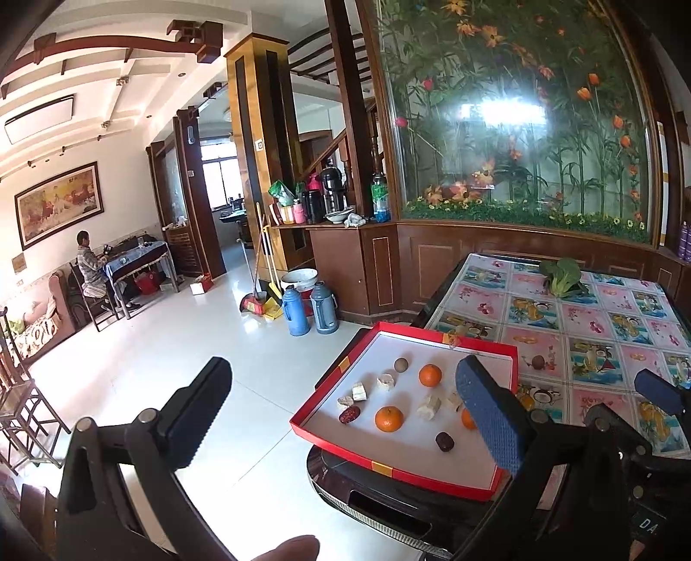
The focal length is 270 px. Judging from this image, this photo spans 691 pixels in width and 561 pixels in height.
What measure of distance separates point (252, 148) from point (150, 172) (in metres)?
3.206

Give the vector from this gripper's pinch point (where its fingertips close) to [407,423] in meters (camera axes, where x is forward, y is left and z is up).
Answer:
(0.168, -0.083, -0.142)

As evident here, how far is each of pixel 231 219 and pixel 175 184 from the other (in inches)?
45.40

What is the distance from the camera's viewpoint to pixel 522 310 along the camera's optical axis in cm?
49.8

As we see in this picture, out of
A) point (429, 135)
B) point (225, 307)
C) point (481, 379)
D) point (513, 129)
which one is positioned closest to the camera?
point (481, 379)

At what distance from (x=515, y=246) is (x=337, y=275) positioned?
1179mm

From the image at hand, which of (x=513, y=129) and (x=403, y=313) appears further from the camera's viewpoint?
(x=403, y=313)

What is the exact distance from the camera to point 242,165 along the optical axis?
2.041 metres

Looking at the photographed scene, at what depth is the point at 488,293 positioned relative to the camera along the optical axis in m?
0.594

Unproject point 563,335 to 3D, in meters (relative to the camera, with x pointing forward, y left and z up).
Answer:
(0.387, -0.441, -0.103)

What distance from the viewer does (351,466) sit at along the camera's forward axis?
0.846ft

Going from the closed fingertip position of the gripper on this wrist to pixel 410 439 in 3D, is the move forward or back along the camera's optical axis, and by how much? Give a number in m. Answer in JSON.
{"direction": "forward", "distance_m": 0.143}

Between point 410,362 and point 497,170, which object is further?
point 497,170

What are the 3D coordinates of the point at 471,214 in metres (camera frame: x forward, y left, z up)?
(1.381, -0.751, 0.406)

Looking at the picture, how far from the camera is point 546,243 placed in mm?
1124

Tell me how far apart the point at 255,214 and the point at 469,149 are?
173.3cm

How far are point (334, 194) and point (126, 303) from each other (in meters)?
3.084

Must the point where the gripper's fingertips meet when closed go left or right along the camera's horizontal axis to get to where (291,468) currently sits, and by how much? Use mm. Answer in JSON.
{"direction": "left", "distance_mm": 219}

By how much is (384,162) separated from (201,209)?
2.670 metres

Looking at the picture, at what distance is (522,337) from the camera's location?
421 millimetres

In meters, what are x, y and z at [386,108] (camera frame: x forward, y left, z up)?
(1.362, -0.268, 1.079)

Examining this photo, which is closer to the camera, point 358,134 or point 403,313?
point 358,134

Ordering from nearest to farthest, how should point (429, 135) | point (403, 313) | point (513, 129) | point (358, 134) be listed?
point (513, 129) → point (429, 135) → point (358, 134) → point (403, 313)

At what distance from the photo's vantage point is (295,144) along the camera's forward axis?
2058 millimetres

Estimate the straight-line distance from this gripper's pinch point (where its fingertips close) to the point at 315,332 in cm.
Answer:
179.6

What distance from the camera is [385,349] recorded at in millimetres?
447

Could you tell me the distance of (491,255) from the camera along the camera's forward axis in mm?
816
